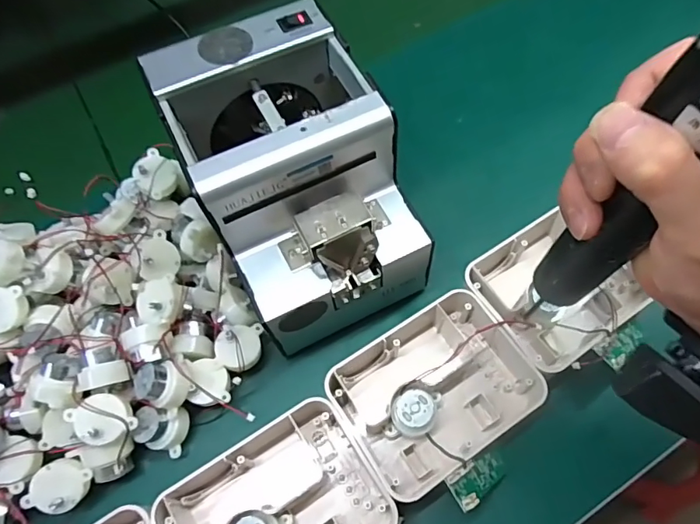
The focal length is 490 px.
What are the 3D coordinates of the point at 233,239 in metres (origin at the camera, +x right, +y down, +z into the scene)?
(-0.076, -0.015, 0.330)

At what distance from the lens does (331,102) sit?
376 millimetres

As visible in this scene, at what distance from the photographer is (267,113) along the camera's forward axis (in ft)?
1.043

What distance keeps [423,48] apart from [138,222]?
1.416 feet

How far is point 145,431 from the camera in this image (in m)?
0.336

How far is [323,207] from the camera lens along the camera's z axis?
314 millimetres

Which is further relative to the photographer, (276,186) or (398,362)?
(398,362)

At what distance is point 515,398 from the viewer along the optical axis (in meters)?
0.348

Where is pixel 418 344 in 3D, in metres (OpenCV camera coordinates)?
(0.053, 0.063, 0.371)

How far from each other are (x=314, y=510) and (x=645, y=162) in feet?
0.947

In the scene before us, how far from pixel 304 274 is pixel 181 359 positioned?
0.115m

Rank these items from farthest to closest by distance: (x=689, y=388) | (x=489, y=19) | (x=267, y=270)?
(x=489, y=19), (x=267, y=270), (x=689, y=388)

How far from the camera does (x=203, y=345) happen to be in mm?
362

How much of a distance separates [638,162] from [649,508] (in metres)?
0.985

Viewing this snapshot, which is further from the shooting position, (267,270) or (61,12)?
(61,12)

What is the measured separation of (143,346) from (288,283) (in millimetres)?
111

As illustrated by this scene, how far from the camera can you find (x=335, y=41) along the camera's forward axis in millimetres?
329

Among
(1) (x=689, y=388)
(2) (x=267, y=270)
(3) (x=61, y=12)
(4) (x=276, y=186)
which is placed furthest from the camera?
(3) (x=61, y=12)

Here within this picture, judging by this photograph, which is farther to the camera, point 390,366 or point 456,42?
point 456,42

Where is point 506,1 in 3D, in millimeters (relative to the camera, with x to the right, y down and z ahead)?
(191, -316, 595)

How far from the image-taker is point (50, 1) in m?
0.707

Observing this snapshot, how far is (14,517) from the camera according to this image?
32.2 cm

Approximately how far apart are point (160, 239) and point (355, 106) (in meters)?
0.178
